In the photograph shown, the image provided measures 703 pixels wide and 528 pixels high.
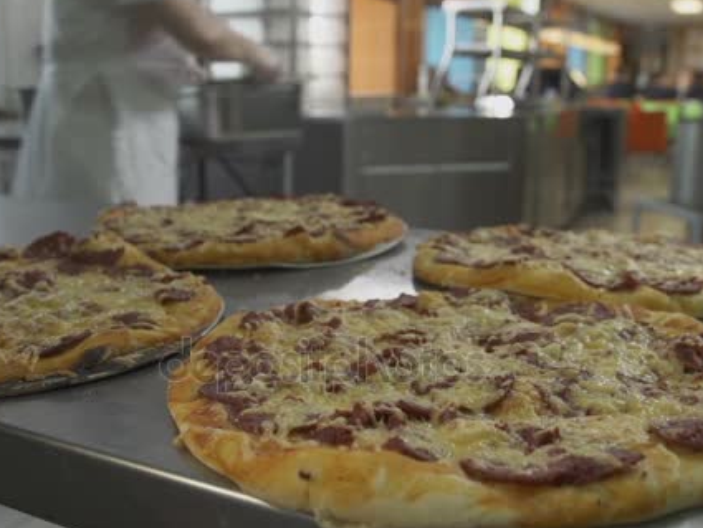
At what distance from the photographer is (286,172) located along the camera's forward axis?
13.1 ft

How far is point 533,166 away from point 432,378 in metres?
4.65

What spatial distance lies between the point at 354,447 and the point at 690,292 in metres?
0.83

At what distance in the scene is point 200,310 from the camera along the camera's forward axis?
4.29 ft

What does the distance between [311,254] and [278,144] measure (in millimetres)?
1894

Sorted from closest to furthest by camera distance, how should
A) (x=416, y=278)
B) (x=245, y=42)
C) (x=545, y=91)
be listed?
(x=416, y=278)
(x=245, y=42)
(x=545, y=91)

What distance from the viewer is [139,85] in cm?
274

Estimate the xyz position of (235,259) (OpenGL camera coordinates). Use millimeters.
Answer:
(-235, 10, -1671)

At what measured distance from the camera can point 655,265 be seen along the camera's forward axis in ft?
5.28

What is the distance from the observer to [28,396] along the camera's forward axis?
1.03m

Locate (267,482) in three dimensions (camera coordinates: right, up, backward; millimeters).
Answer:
(-80, -208, -785)

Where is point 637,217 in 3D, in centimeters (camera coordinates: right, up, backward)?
(144, 23, -424)

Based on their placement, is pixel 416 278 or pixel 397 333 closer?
pixel 397 333

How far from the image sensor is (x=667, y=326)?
4.10ft

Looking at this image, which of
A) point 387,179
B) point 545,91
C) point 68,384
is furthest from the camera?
point 545,91

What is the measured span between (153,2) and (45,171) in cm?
70

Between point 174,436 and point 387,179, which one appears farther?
point 387,179

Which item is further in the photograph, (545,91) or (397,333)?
(545,91)

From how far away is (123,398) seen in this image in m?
1.04

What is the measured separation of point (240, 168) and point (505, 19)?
239cm

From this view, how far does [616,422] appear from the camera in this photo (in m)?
0.90

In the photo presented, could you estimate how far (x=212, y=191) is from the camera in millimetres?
4914

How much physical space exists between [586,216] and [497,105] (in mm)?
2512
